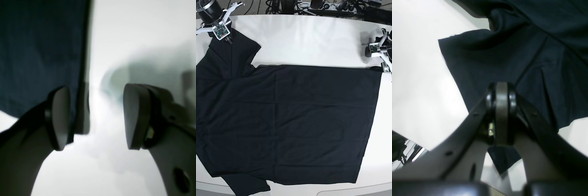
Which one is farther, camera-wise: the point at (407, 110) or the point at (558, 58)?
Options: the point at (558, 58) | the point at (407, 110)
the point at (558, 58)
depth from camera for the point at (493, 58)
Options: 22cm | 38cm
22cm
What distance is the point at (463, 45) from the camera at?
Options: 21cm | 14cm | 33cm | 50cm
21cm
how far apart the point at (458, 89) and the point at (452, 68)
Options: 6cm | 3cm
3cm
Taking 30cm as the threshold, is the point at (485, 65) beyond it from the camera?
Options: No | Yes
No
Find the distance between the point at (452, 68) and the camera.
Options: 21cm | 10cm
21cm
